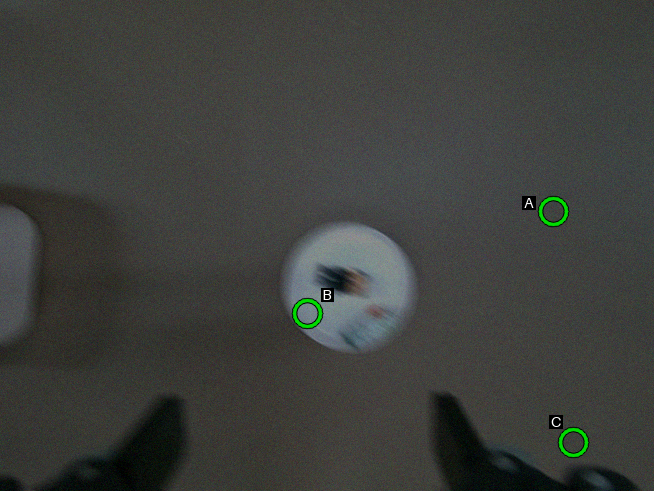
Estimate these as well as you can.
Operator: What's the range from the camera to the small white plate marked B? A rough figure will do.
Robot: From the lens, the small white plate marked B is about 25 inches away.
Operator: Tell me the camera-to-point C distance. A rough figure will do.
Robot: In this image, the depth of point C is roughly 26 inches.
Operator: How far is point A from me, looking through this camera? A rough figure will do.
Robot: Relative to the camera, point A sits at a depth of 25 inches.
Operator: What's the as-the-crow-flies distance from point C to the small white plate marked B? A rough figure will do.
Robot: The estimated distance from the small white plate marked B to point C is 19 inches.
